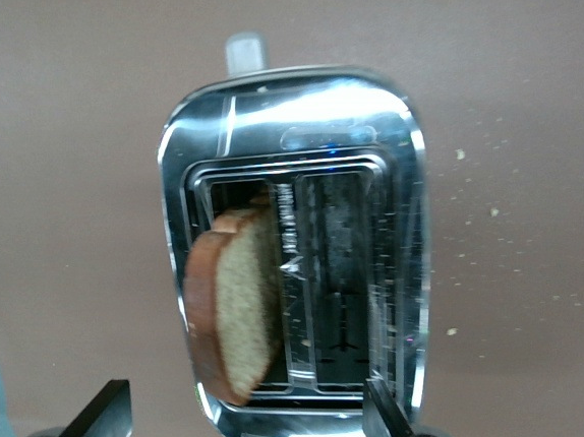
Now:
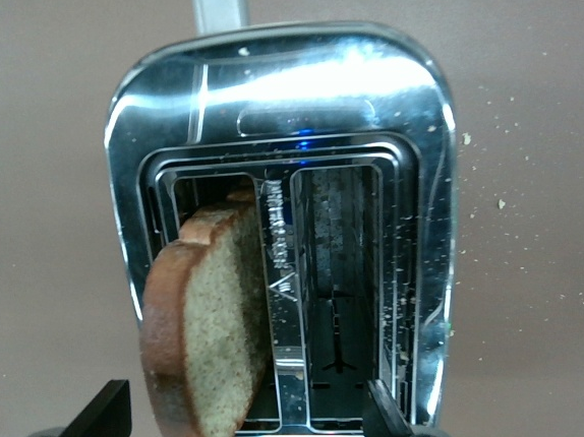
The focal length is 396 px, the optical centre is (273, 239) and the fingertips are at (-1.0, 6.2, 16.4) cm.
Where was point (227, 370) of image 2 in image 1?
[248, 334]
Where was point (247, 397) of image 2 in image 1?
[264, 363]
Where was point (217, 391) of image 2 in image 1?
[239, 348]
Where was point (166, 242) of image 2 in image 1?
[202, 232]
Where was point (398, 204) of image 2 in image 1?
[379, 202]
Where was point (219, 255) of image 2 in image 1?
[242, 242]
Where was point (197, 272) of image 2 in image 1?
[226, 252]
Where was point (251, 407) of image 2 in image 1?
[267, 373]
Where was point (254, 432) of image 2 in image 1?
[269, 393]
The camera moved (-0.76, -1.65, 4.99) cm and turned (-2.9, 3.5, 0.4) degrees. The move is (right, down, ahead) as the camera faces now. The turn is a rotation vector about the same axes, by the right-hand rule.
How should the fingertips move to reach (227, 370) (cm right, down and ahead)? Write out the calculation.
Match in image 1: (248, 334)
Lens distortion: small
Without the rotation = (248, 334) rotated by (2.9, -3.5, -0.4) degrees = (225, 314)
Parallax in y = 314 - 370 = -56 px
Pixels from centre = 314 - 239 = 75 px
Depth = (focal length * move down - pixels from centre * move ahead) / parallax = (396 * (-1.65) - 75 * 4.99) / (-56) = (-653.4 - 374.25) / (-56) = -1027.65 / (-56) = 18.4 cm
Right of the camera = (x - centre x) * depth / focal length = (227 - 273) * 18.4 / 396 = -2.1 cm
Down from the camera = (y - centre y) * depth / focal length = (370 - 239) * 18.4 / 396 = 6.1 cm
From the fingertips = (right, down, depth) - fingertips = (-2.1, 6.1, 18.4) - (-1.0, 6.2, 16.4) = (-1.1, -0.1, 2.0) cm
Between the fingers? no
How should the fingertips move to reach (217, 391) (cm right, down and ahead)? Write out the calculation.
Match in image 1: (239, 348)
Lens distortion: small
Without the rotation = (239, 348) rotated by (2.9, -3.5, -0.4) degrees = (216, 328)
Parallax in y = 328 - 391 = -63 px
Pixels from centre = 328 - 239 = 89 px
Depth = (focal length * move down - pixels from centre * move ahead) / parallax = (396 * (-1.65) - 89 * 4.99) / (-63) = (-653.4 - 444.11) / (-63) = -1097.51 / (-63) = 17.4 cm
Right of the camera = (x - centre x) * depth / focal length = (217 - 273) * 17.4 / 396 = -2.5 cm
Down from the camera = (y - centre y) * depth / focal length = (391 - 239) * 17.4 / 396 = 6.7 cm
From the fingertips = (right, down, depth) - fingertips = (-2.5, 6.7, 17.4) - (-1.0, 6.2, 16.4) = (-1.5, 0.5, 1.0) cm
Between the fingers? maybe
